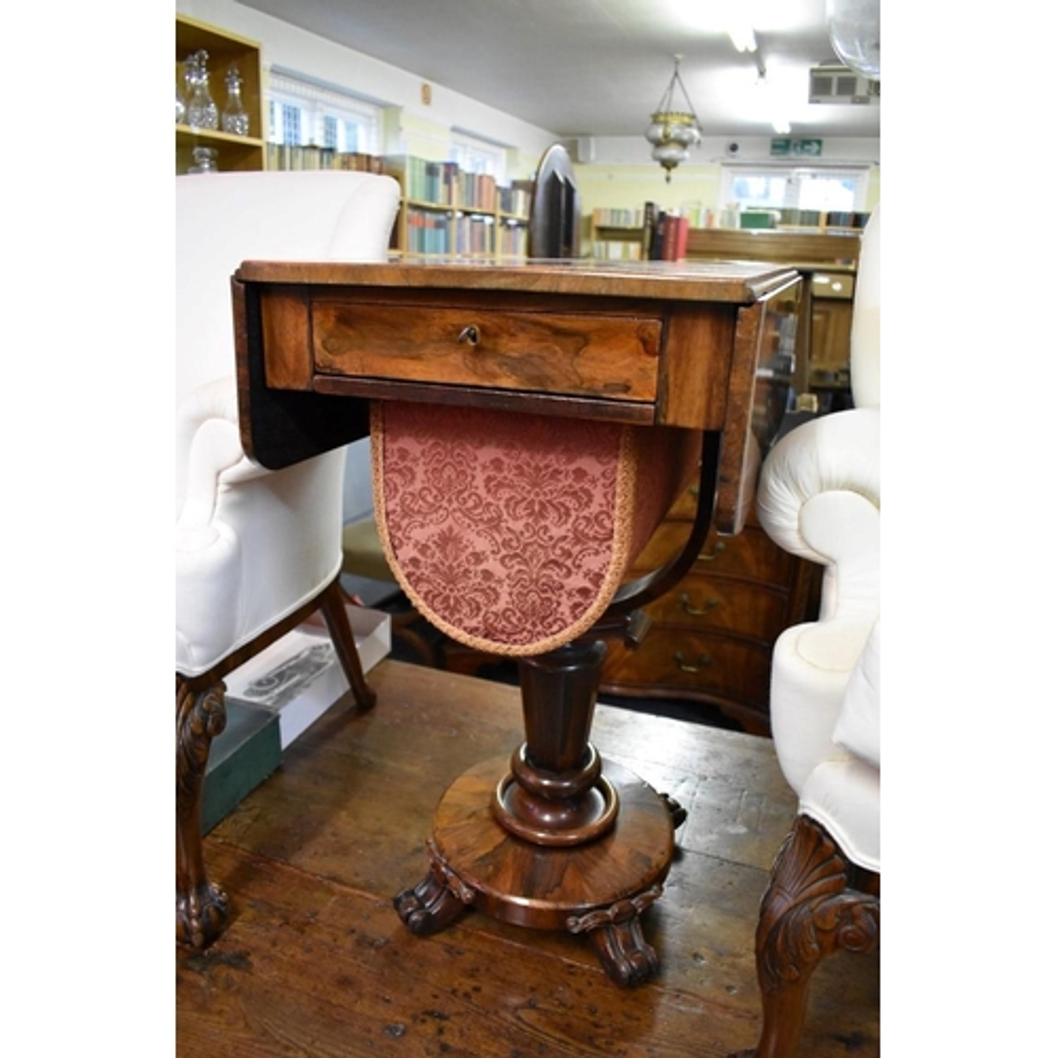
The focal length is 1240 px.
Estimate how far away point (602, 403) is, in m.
1.085
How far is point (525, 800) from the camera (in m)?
1.415
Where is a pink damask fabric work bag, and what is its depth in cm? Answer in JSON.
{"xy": [517, 517], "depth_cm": 124.1}
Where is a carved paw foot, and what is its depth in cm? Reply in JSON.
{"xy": [623, 938], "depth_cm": 131.9}
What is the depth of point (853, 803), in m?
1.053
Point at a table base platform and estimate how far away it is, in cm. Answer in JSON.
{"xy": [549, 872], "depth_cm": 135.2}
